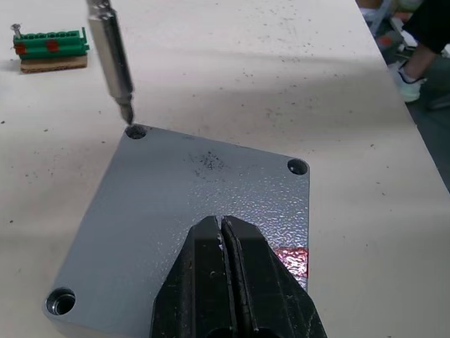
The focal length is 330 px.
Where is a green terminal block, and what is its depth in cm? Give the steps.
Location: (52, 44)
Edge pixels: (14, 48), (86, 41)
Size in pixels = √((86 − 14)² + (48 − 41)²) = 72 px
Real size ≈ 4.6 cm
Depth = focal length × real size / size in pixels = 330 × 4.6 / 72 = 21.1 cm
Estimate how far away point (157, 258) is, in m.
0.097
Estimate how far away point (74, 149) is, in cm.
18.4
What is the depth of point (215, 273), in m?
0.070
